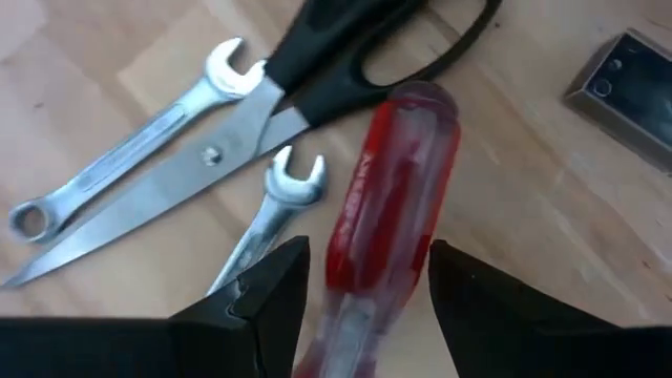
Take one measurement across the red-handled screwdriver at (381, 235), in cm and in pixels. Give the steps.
Real span ≈ 2.8 cm
Opposite edges: (336, 221), (426, 250)
Apparent span = sqrt((426 - 336)^2 + (250 - 221)^2) = 95 px
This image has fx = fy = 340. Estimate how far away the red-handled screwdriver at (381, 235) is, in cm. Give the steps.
Distance from the camera = focal length * real span / apparent span = 340 * 2.8 / 95 = 10.0 cm
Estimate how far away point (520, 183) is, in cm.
12.1
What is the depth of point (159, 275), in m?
0.128
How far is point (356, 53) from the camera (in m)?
0.119
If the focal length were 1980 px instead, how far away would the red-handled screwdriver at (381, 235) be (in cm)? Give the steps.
Distance from the camera = focal length * real span / apparent span = 1980 * 2.8 / 95 = 58.4 cm
